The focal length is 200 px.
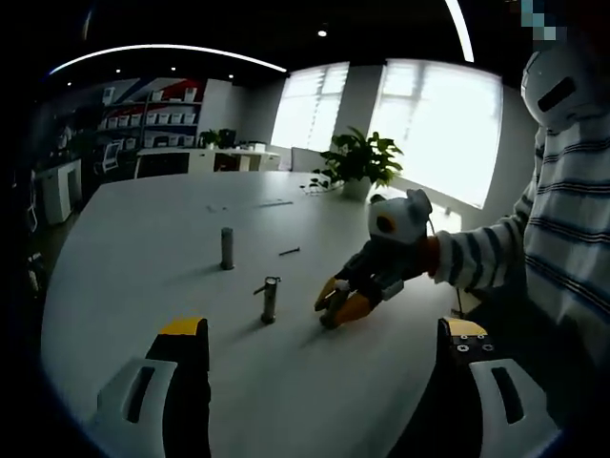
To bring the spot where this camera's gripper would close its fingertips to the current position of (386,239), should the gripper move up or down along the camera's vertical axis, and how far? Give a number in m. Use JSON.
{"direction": "up", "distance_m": 0.050}

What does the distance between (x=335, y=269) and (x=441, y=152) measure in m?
2.464

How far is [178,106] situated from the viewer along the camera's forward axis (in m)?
3.227

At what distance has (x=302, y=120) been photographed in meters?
3.439

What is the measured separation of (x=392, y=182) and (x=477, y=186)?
1165 mm

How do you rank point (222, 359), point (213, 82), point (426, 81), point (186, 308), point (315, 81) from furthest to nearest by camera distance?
point (213, 82) → point (315, 81) → point (426, 81) → point (186, 308) → point (222, 359)

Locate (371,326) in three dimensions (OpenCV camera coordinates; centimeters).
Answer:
(7.1, 12.7, 25.1)

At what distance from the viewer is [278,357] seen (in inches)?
7.18

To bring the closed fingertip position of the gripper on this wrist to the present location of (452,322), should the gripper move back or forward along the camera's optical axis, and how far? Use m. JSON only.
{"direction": "back", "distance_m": 0.026}

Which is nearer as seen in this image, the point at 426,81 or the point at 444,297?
the point at 444,297

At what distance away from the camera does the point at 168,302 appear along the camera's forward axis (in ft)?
0.642

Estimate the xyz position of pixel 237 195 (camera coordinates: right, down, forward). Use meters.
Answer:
(-0.289, -0.136, 0.665)

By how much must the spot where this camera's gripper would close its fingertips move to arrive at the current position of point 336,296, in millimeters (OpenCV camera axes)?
(16, 13, 107)

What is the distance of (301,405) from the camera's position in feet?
0.443

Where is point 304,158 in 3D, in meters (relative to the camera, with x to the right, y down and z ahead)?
(-0.139, -0.695, 1.789)

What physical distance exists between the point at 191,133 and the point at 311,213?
493.9cm

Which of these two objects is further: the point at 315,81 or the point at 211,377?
the point at 315,81

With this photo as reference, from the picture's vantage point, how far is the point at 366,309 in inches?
8.58

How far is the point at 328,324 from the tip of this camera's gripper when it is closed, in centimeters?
13.6

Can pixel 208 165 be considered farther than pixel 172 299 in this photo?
Yes

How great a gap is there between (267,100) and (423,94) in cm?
357.8

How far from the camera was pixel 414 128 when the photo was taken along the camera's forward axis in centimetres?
218.1

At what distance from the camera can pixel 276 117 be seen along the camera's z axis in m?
3.866

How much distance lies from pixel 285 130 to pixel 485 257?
4.264 metres

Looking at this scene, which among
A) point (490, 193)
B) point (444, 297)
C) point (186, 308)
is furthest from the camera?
point (490, 193)

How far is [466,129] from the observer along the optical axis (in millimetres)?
1728

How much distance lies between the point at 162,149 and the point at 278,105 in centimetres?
263.6
